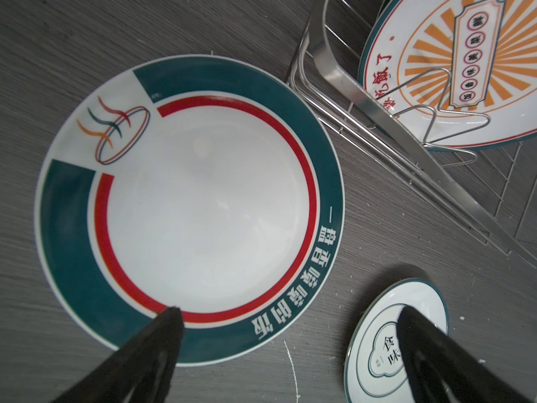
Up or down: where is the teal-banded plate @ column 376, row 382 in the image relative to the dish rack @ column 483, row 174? down
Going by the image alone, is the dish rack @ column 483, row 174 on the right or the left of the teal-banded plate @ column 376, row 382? right
